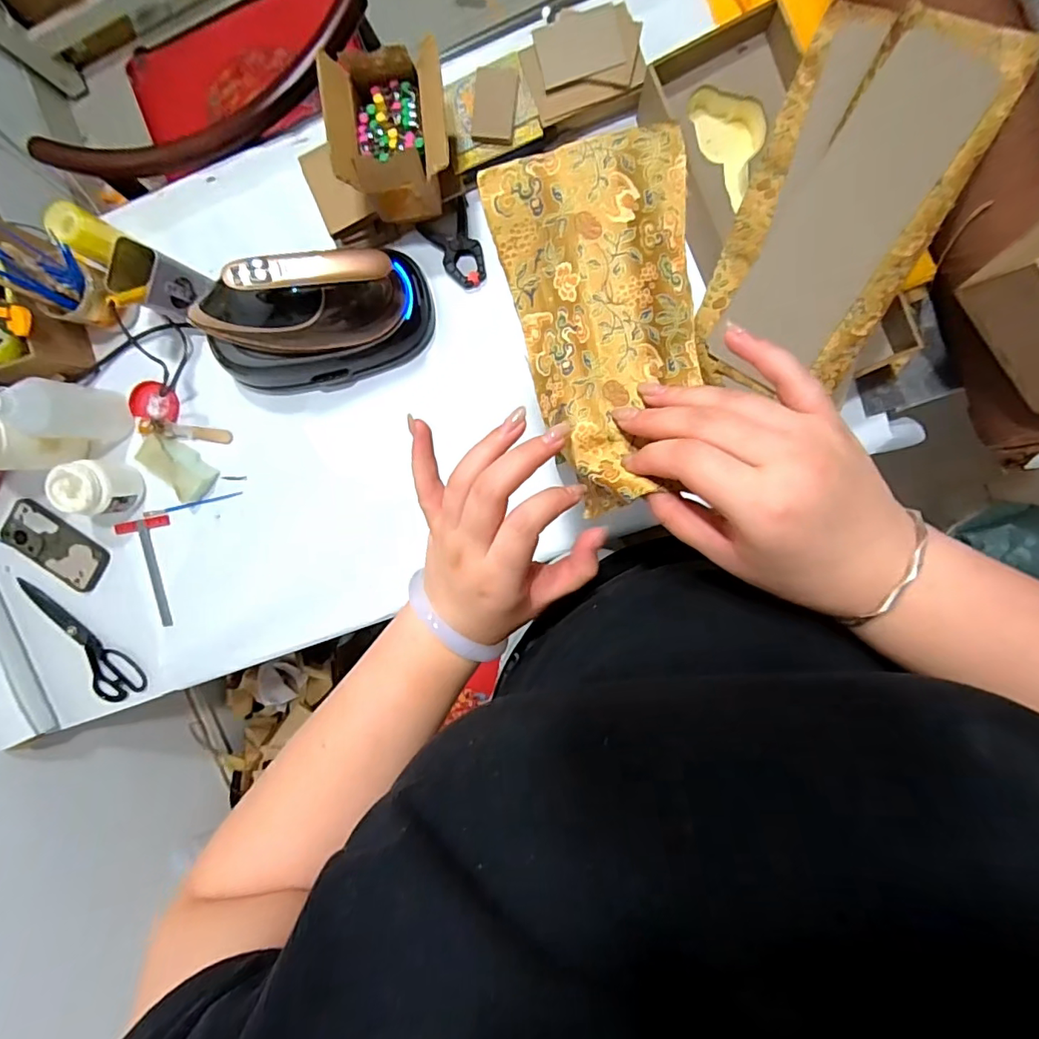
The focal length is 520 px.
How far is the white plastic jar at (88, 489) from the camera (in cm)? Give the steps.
Edge pixels: (44, 486), (145, 491)
Real span ≈ 14.6 cm
Span in pixels = sqrt((145 - 44)^2 + (491 - 486)^2) = 101 px
Distance = focal length * real span / span in pixels = 520 * 14.6 / 101 = 75.2 cm
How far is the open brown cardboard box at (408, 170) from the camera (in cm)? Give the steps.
Edge pixels: (375, 50), (402, 224)
Real span ≈ 20.8 cm
Span in pixels = sqrt((402 - 375)^2 + (224 - 50)^2) = 176 px
Distance = focal length * real span / span in pixels = 520 * 20.8 / 176 = 61.5 cm
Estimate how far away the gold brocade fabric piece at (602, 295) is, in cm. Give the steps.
Edge pixels: (559, 146), (655, 488)
Real span ≈ 20.8 cm
Span in pixels = sqrt((655 - 559)^2 + (488 - 146)^2) = 355 px
Distance = focal length * real span / span in pixels = 520 * 20.8 / 355 = 30.5 cm
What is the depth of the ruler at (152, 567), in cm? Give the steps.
Edge pixels: (160, 513), (164, 627)
Real span ≈ 17.9 cm
Span in pixels = sqrt((164 - 160)^2 + (627 - 513)^2) = 114 px
Distance = focal length * real span / span in pixels = 520 * 17.9 / 114 = 81.6 cm
